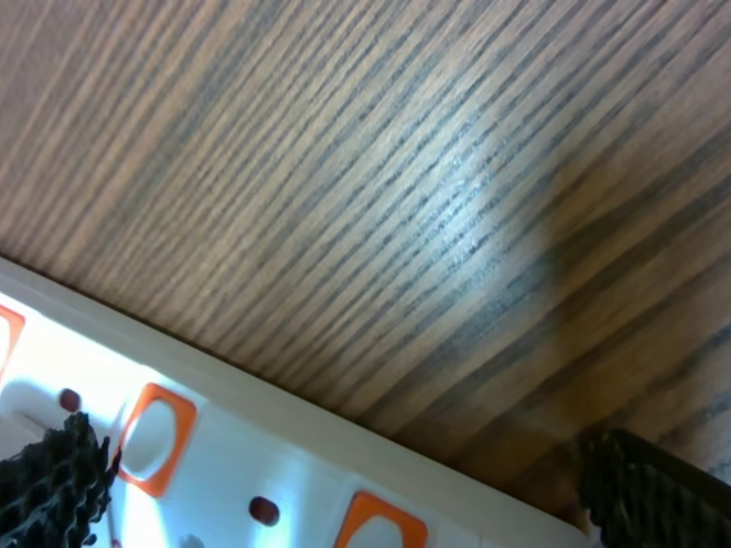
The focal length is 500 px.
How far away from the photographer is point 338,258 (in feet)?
0.37

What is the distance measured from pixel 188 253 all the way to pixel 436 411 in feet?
0.24

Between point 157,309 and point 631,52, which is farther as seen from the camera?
point 157,309

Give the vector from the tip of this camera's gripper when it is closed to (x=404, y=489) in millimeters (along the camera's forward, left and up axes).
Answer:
(2, -9, -8)

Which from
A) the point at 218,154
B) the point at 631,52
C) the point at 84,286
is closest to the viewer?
the point at 631,52

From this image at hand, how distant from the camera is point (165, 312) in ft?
0.43

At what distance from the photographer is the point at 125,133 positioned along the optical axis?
0.13m

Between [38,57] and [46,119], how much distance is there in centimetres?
1.7

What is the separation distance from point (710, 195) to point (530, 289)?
0.04 m

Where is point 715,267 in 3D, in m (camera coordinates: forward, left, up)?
(0.089, -0.063, 0.001)

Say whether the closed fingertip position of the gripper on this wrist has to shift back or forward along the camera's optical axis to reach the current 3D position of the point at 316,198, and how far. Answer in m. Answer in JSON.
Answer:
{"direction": "forward", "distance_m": 0.018}

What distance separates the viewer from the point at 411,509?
94 mm

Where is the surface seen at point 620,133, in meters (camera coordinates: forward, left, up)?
(0.091, -0.047, 0.026)

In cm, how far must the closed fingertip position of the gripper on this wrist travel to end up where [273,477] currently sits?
1.9

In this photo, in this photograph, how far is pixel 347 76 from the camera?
0.11m

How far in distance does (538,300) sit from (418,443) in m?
0.04

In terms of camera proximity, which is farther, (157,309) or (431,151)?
(157,309)

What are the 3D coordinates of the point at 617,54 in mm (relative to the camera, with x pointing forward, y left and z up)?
(90, -46, 40)

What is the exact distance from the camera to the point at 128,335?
0.407ft

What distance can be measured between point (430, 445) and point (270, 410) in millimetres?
37

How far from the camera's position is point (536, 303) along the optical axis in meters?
0.10

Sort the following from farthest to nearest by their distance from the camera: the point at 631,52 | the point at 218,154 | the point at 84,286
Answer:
the point at 84,286
the point at 218,154
the point at 631,52

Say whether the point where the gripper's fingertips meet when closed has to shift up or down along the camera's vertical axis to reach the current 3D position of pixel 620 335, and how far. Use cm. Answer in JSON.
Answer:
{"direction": "up", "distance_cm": 2.3}

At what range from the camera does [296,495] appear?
98 mm

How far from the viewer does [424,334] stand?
0.11 meters

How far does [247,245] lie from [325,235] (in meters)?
0.02
